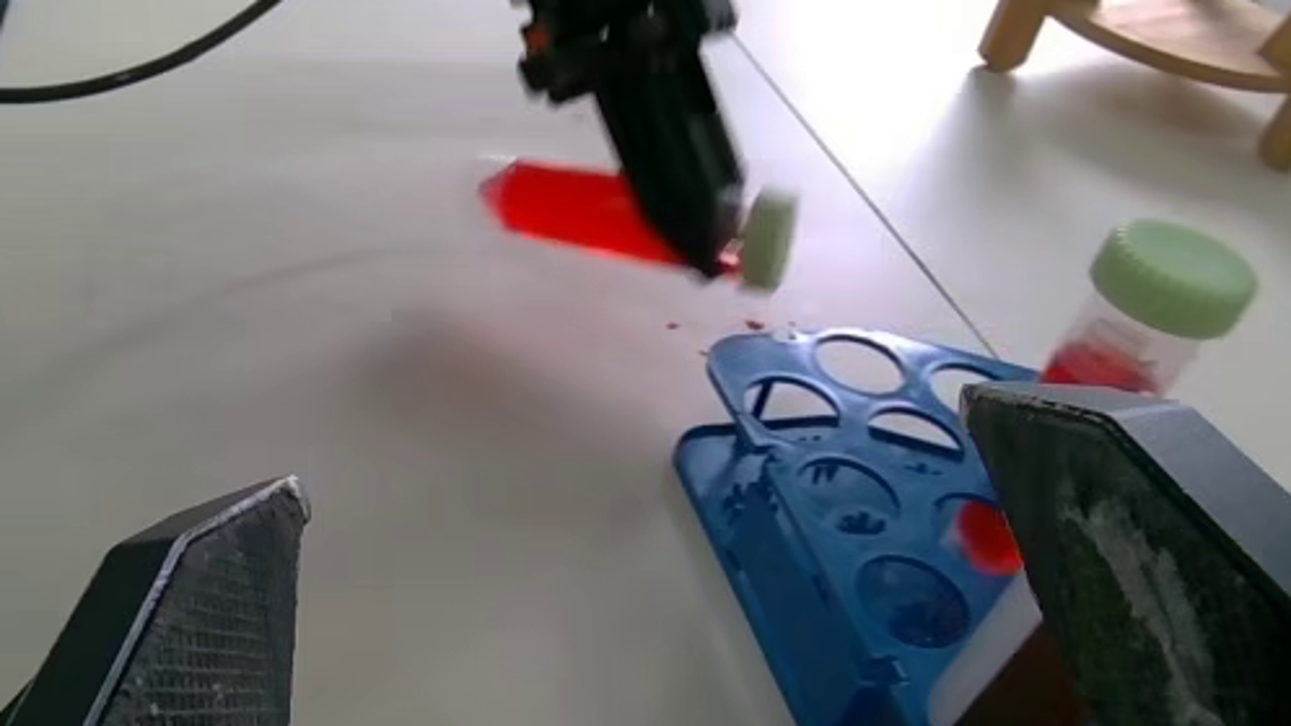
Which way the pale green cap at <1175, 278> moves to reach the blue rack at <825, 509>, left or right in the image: left.
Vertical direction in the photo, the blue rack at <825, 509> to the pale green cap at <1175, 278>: up.
